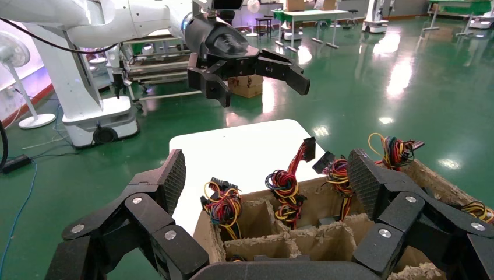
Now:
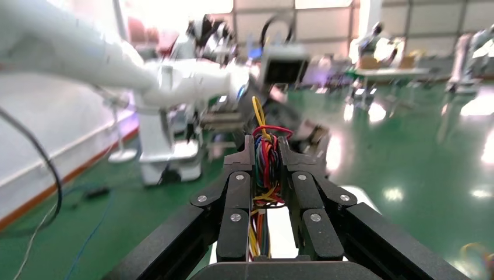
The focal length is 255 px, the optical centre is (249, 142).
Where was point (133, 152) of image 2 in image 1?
[51, 113]
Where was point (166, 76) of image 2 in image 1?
[95, 7]
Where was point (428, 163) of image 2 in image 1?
[348, 97]
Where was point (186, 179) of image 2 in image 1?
[122, 137]
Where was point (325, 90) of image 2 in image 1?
[255, 33]
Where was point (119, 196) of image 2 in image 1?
[45, 163]
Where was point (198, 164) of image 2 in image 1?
[133, 120]
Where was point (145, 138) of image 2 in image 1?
[62, 96]
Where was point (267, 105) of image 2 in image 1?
[214, 32]
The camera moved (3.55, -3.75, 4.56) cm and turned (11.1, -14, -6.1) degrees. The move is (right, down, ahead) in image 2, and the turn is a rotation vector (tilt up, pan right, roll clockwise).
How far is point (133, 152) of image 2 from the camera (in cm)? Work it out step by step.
Match in image 1: (51, 113)
Lens distortion: small
With the camera's turn undone = (51, 113) rotated by (-11.1, 14, 6.1) degrees = (139, 148)
Shift in x = 139 - 133 = 6 px, too small to triangulate
Estimated depth ~ 351.9 cm
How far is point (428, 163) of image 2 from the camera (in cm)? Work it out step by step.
Match in image 1: (348, 97)
Lens distortion: small
With the camera's turn undone = (348, 97) rotated by (-11.1, 14, 6.1) degrees = (429, 160)
Shift in y = 160 - 163 = -3 px, too small to triangulate
Estimated depth ~ 278.6 cm
